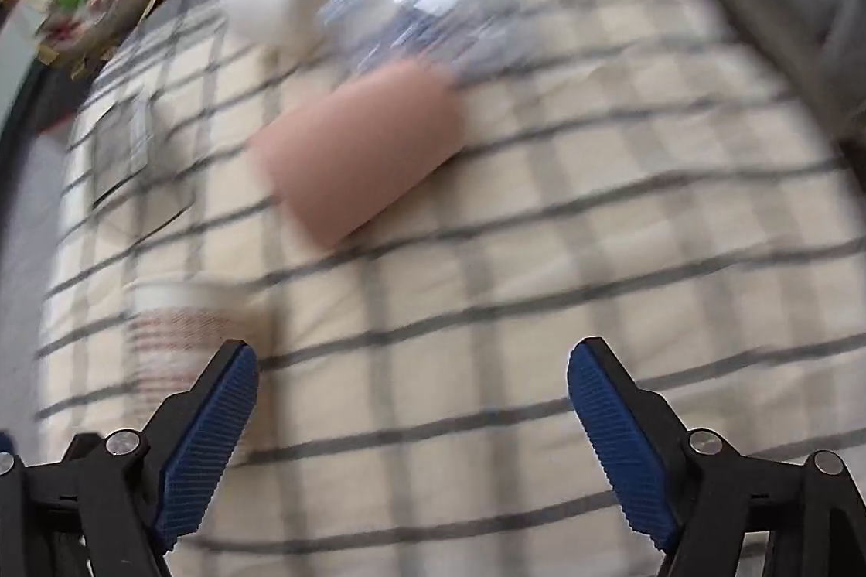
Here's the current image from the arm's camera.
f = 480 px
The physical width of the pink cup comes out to 6.4 cm.
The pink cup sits 22.4 cm from the camera.
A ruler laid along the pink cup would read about 10.5 cm.
